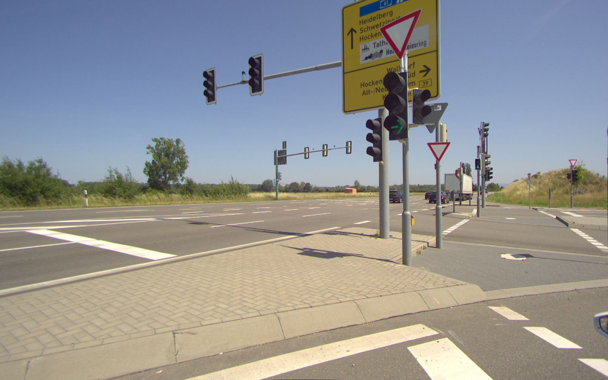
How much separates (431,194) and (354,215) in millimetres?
23148

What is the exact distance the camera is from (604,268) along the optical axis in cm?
598

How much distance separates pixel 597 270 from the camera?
596 cm

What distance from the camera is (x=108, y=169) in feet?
84.7

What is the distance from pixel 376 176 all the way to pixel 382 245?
2.27 metres

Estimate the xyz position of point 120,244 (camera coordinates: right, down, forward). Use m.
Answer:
(-4.46, 1.19, 7.48)

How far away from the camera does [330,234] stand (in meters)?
8.52

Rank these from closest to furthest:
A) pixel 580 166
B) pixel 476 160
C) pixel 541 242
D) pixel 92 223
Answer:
pixel 541 242 < pixel 92 223 < pixel 476 160 < pixel 580 166

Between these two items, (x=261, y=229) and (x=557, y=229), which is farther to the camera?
(x=557, y=229)

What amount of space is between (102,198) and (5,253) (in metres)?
18.9

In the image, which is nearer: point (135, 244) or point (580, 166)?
point (135, 244)

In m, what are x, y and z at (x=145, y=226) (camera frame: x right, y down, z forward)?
(-5.48, 1.12, 10.58)

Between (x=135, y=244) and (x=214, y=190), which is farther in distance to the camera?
(x=214, y=190)

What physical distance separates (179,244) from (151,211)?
1047cm

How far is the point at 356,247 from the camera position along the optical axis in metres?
6.74

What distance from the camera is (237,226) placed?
11130 millimetres

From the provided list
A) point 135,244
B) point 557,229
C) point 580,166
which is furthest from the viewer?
point 580,166

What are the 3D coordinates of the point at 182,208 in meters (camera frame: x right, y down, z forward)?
(-7.40, 0.93, 18.62)

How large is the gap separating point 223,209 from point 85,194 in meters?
11.2

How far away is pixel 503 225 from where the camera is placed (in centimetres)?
1283

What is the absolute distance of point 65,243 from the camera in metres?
7.35

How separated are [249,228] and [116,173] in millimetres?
20778

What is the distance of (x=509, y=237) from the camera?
32.2 feet
